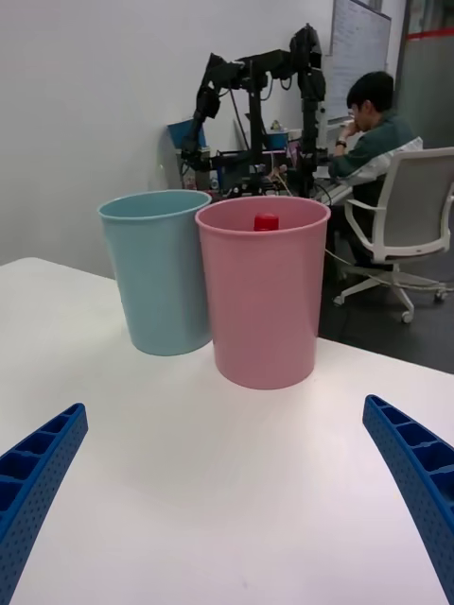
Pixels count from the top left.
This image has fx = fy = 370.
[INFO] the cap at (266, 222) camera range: 0.46 metres
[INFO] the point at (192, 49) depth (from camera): 2.05 metres
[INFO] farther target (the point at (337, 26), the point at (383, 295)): the point at (337, 26)
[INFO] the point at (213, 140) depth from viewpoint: 2.41 metres
